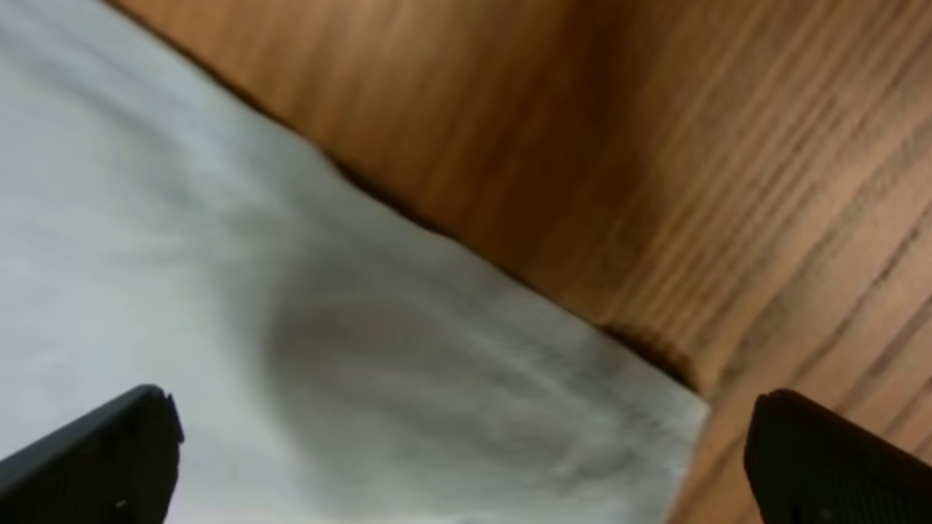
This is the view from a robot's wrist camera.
- What horizontal-and-vertical displacement aligns the gripper with the cloth at pixel [101, 239]? (Unit: cm) Roughly is fine.
- Left 8 centimeters / up 0 centimeters
